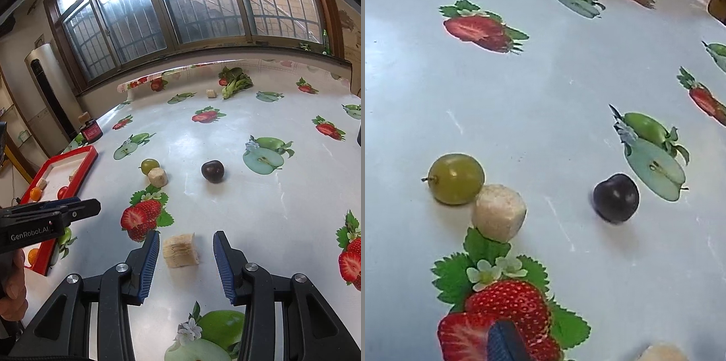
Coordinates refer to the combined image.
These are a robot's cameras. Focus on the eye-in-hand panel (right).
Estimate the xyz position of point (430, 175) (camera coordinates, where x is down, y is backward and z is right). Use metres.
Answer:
(-0.003, -0.192, -0.056)

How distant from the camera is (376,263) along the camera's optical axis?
166 mm

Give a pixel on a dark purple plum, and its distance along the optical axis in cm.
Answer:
[615, 199], 23.1 cm

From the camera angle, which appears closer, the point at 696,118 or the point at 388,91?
the point at 388,91

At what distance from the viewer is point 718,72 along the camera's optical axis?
0.532 m

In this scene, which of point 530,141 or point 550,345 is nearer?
point 550,345

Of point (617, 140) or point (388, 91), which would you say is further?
point (617, 140)

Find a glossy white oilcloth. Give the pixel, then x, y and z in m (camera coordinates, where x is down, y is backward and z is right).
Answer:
(366, 162), at (-0.011, -0.199, -0.093)

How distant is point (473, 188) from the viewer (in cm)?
19.7

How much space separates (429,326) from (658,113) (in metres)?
0.282

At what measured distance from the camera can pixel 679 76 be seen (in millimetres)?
447

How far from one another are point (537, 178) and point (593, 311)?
84 millimetres

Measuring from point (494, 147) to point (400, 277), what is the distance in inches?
4.09

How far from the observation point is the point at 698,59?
0.527 m

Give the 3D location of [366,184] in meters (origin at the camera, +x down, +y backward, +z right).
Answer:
(0.001, -0.190, -0.089)

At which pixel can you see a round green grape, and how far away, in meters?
(456, 178), 0.191 meters

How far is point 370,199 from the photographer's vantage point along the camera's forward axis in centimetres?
18.6

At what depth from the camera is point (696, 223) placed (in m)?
0.285

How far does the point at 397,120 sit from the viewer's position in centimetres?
22.6

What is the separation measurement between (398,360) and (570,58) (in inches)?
11.50
